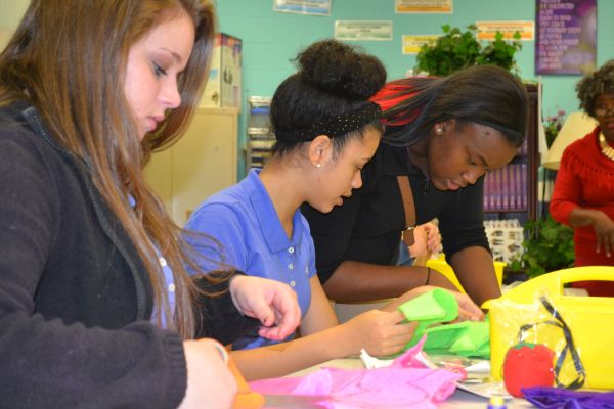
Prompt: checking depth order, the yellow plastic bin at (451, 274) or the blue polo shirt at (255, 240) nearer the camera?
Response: the blue polo shirt

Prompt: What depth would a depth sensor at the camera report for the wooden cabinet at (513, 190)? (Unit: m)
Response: 4.31 meters

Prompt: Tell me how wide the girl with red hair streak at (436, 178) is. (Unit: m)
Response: 0.39 meters

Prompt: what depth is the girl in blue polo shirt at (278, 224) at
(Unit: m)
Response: 2.11 meters

